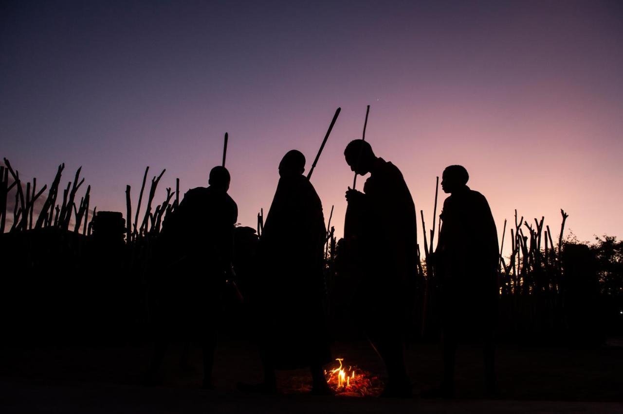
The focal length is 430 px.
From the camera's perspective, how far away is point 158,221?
5.82 m

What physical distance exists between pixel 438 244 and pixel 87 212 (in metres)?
4.59

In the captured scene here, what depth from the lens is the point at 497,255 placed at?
9.19 ft

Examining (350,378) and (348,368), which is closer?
(350,378)

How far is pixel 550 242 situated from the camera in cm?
662

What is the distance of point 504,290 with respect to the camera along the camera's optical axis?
22.6 ft

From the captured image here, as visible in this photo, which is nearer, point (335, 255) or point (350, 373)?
point (350, 373)

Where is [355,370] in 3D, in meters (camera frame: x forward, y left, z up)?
(3.74, -0.38, -1.44)

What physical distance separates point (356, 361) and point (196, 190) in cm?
250

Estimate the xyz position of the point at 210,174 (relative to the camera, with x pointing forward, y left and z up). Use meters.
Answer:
(3.35, 0.79, 0.25)

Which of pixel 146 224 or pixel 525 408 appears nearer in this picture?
pixel 525 408

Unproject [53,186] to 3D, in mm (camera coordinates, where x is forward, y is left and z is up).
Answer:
(5262, 3183, 255)

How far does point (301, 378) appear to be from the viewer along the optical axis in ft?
11.3

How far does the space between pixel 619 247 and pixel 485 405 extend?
40.5 meters

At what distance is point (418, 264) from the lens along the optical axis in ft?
20.6

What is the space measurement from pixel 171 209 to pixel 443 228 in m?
4.02

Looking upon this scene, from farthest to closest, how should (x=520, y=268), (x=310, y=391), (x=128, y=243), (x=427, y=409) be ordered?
(x=520, y=268)
(x=128, y=243)
(x=310, y=391)
(x=427, y=409)

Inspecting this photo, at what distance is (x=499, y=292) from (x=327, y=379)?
1445 mm

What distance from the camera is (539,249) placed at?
646 centimetres

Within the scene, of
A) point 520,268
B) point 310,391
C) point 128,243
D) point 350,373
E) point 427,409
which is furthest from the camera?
point 520,268

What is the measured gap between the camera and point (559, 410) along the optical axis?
147 centimetres

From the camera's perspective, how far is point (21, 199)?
5270 millimetres

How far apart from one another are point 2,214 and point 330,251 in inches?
175
